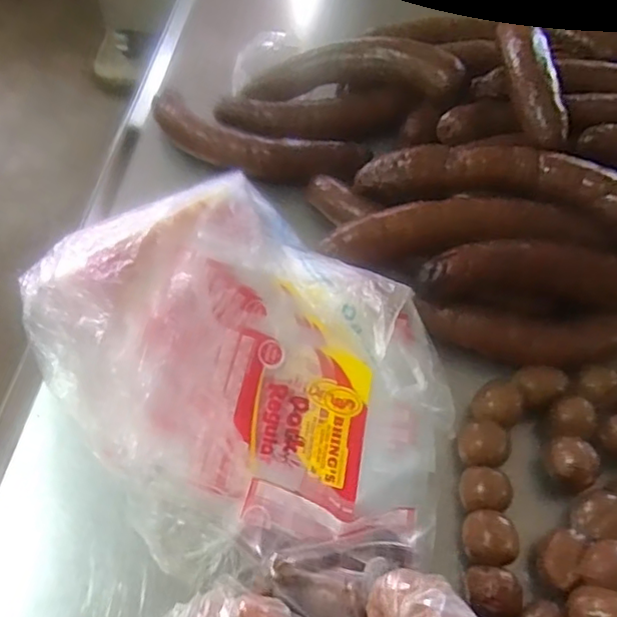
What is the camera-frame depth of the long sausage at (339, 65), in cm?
61.6
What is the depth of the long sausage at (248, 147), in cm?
59.5
